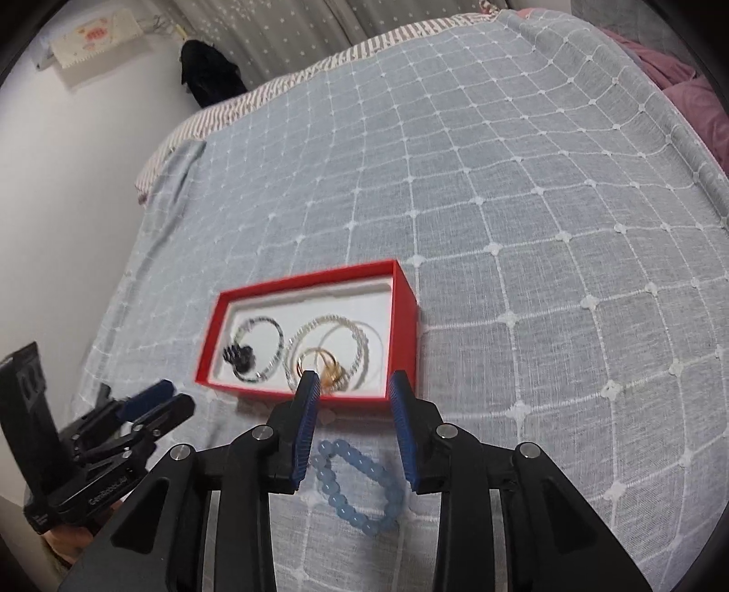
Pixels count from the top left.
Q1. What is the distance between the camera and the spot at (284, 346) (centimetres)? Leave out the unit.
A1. 21.6

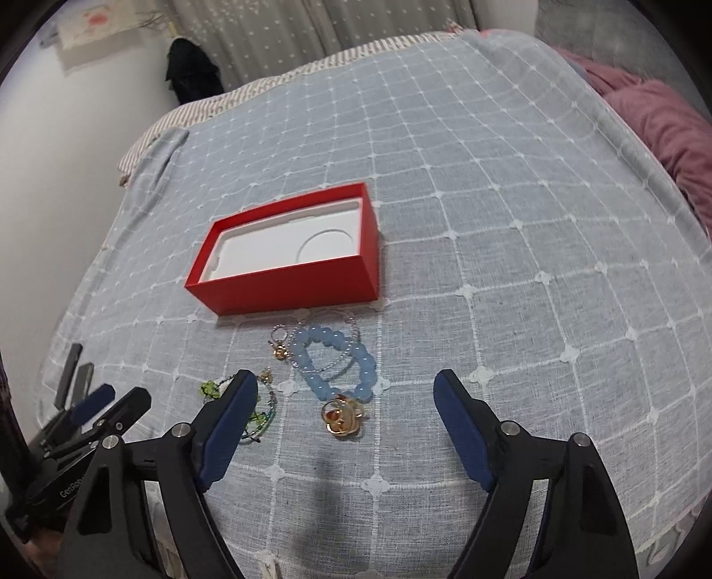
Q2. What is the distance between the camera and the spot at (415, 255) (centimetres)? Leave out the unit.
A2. 24.4

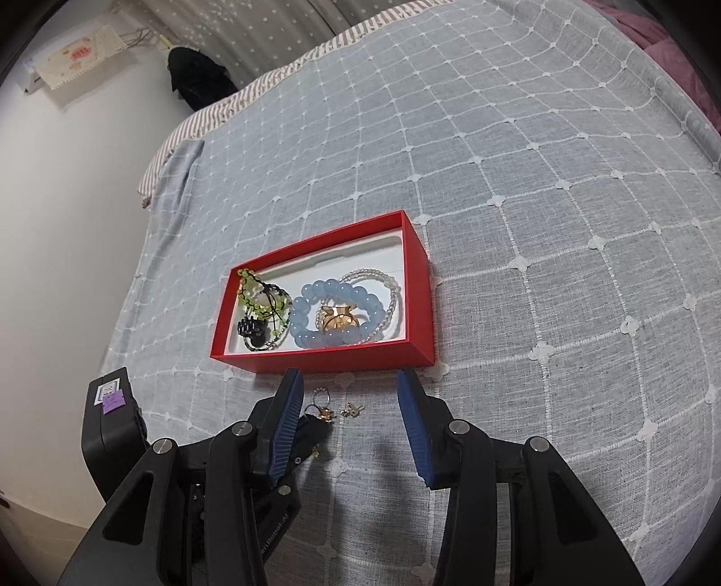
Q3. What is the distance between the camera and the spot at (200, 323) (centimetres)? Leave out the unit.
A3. 36.0

